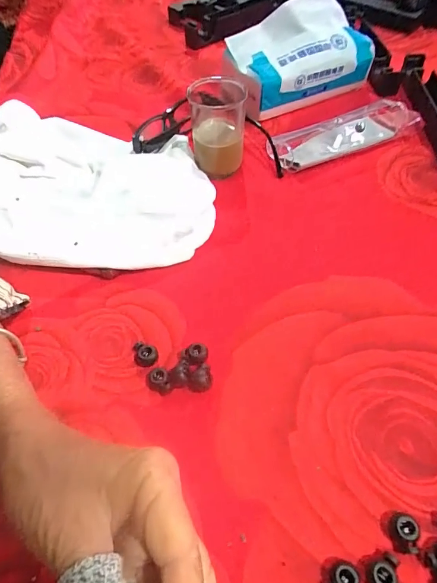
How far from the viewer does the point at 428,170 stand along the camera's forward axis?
1.272 ft

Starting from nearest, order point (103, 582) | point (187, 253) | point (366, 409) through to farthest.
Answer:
point (103, 582) < point (366, 409) < point (187, 253)

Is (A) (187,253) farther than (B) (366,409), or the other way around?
(A) (187,253)

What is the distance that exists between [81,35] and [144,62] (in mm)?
131

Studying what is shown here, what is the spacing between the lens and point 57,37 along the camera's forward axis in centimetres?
56.1

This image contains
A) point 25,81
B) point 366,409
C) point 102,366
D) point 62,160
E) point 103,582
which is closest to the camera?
point 103,582

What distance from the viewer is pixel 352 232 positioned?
0.35 m

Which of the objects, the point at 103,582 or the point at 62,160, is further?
the point at 62,160

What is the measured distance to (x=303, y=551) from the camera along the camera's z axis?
0.22 meters

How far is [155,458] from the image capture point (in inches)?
7.14

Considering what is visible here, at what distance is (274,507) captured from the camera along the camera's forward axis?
0.23 meters

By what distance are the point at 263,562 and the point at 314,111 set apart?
0.46 meters

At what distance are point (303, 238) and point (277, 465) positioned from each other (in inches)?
7.47

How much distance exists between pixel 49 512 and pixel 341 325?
222 mm

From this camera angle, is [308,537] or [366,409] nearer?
[308,537]

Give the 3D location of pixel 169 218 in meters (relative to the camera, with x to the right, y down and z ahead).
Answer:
(-0.042, -0.062, 0.331)

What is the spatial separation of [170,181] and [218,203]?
51mm

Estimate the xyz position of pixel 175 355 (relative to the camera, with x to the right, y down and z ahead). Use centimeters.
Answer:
(-3.2, 4.7, 28.6)

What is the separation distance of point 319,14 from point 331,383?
402 mm

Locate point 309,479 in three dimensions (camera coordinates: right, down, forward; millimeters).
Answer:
(55, 115, 238)

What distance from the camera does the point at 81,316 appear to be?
31.0cm

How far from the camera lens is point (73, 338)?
0.30 metres

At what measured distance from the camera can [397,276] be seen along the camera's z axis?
32.1 centimetres
